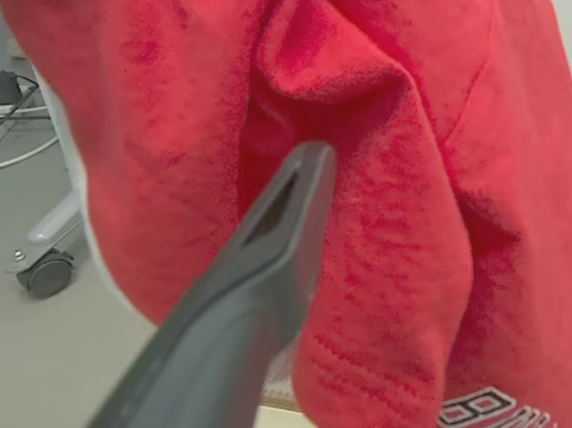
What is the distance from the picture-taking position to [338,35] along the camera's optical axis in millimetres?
111

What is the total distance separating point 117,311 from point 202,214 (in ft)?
2.632

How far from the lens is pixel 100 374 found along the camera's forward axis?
814 millimetres

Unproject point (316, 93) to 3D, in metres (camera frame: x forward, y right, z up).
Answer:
(0.112, 0.005, 0.021)

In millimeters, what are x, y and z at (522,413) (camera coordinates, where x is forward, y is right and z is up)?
(155, 59, -51)

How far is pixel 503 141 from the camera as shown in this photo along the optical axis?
4.70 inches

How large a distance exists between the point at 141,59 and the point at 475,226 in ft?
0.230

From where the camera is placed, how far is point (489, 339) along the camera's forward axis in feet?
0.466

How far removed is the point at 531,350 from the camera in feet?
0.467

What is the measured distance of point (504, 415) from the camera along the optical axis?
15.6 cm

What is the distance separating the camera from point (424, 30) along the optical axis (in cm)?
11.1

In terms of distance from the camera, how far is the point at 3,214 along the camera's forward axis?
1.116m

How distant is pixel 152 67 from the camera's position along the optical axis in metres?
0.116

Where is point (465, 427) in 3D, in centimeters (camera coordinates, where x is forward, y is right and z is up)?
(16.0, 4.5, -5.4)
